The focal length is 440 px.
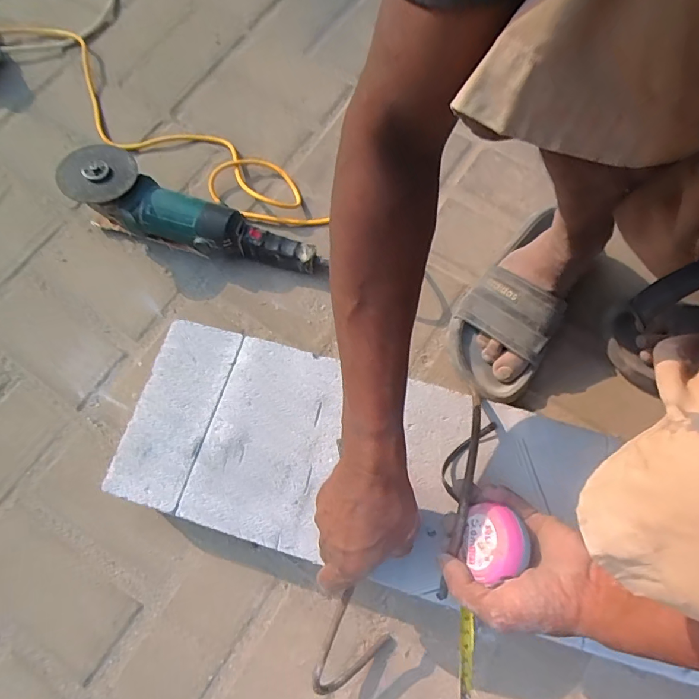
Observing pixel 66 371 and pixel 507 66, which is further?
pixel 66 371

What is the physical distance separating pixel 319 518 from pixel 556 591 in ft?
0.618

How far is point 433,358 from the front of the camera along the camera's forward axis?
56.8 cm

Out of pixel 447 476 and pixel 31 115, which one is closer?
pixel 447 476

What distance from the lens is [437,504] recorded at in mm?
440

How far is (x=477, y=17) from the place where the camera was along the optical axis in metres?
0.188

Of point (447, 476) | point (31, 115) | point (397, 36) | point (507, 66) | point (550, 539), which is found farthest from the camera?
point (31, 115)

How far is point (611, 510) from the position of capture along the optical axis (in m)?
0.213

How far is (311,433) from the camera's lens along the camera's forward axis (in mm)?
462

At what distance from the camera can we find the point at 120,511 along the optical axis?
0.500 m

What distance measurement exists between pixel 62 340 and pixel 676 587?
64.5cm

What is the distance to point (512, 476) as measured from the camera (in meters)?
0.450

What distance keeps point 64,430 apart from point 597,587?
569 millimetres

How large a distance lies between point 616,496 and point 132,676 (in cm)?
50.4

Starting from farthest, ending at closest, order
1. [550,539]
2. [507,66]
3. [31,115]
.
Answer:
[31,115] → [550,539] → [507,66]

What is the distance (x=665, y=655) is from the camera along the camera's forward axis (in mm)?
293

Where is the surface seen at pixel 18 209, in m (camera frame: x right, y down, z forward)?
(-0.469, -0.199, 0.619)

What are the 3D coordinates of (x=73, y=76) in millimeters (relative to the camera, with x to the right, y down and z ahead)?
(-438, -432, 693)

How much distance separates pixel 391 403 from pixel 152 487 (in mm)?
278

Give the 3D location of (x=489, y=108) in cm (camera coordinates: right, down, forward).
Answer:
(6.2, -10.7, 19.5)

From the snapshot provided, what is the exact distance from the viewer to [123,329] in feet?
1.883

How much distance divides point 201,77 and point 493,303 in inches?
23.47
